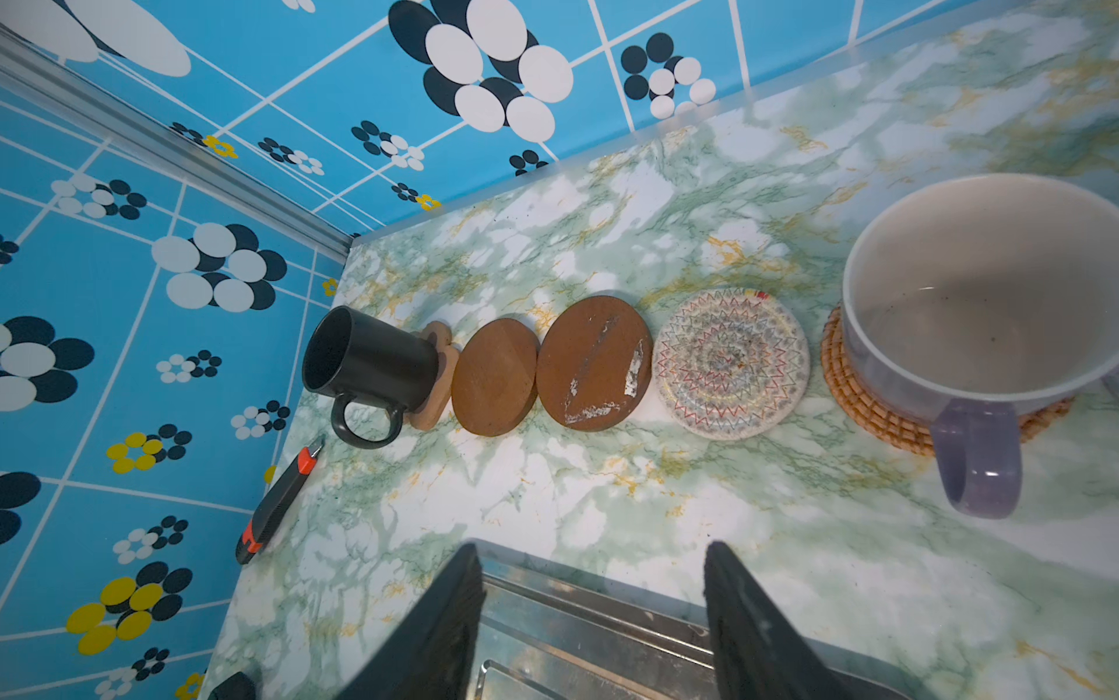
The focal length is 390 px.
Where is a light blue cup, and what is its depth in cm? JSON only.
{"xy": [981, 280], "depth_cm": 19.8}
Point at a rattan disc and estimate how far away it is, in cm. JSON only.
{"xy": [876, 419], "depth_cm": 22.1}
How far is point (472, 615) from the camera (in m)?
0.086
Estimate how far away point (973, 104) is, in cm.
25.2
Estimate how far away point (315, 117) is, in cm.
48.1
